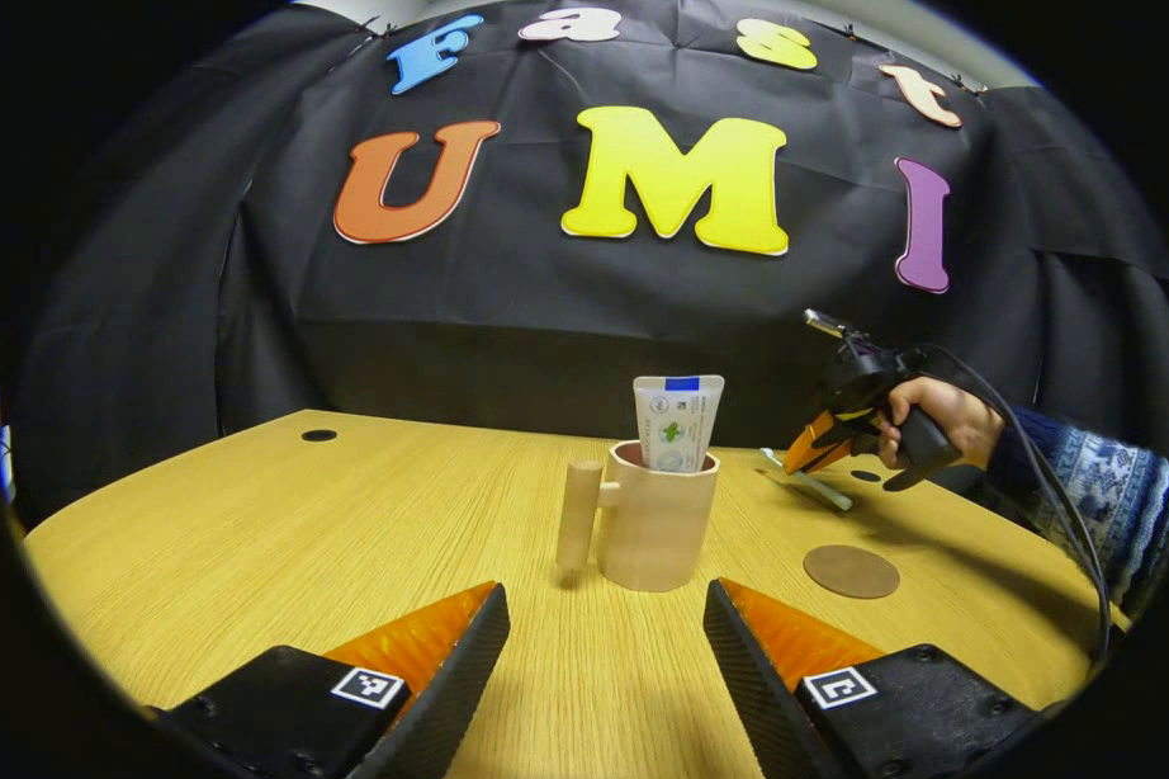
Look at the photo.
Could you tell me how far apart the white toothpaste tube @ x=677, y=419 and the toothbrush @ x=819, y=487 really are? No need to be exact. Say it as you would aloud.
Thirty-two centimetres.
How far from the camera would you say the pale wooden cup is? No need to be exact. Say it as you would aloud.
Twenty-three centimetres.
how wide would u say the white toothpaste tube is
No need to be exact. Say it as you would aloud.
Four centimetres.
Camera-wise, the wooden table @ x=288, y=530 or the round brown coaster, which is closer?
The wooden table.
